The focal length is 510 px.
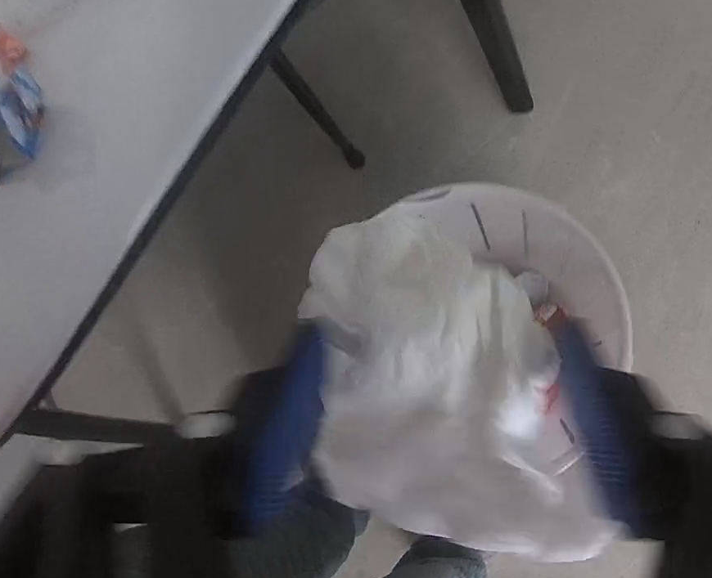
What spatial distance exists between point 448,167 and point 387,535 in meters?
0.732

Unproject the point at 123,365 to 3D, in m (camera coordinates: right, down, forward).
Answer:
(-0.589, 0.208, 1.179)

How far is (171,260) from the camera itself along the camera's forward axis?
117.3 centimetres

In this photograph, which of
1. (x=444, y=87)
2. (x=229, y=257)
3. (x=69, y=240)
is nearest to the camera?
(x=69, y=240)

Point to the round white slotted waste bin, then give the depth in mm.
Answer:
[606,286], 350 mm

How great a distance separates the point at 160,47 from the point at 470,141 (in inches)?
31.09

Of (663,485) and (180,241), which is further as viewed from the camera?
(180,241)

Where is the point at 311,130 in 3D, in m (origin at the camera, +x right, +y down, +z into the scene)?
(-0.106, -0.350, 1.092)

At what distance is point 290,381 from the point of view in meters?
0.102

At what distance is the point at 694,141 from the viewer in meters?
0.760

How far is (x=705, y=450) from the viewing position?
66 mm

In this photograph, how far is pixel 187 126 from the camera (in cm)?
22.1

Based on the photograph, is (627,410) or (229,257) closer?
(627,410)

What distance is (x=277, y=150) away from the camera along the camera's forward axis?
1.115 meters

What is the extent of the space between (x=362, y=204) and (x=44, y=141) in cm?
76.6

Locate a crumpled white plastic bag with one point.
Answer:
[442,384]

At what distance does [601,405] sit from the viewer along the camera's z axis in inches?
3.44

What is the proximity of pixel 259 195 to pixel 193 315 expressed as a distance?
0.313 metres

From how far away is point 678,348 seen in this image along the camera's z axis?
726 mm
